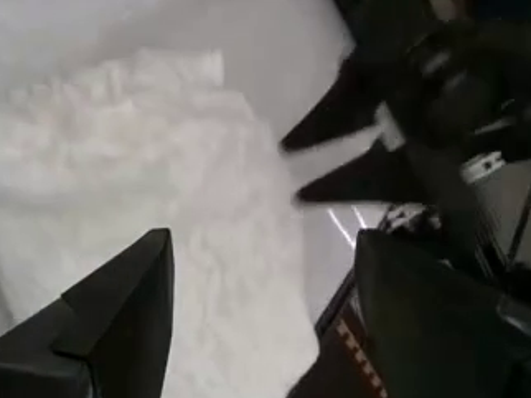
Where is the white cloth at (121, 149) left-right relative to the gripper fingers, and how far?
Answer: 8.7 cm left.
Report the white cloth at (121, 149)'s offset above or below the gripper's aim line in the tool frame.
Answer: 7.9 cm down.
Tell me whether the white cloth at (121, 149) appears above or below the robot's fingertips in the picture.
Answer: Above.
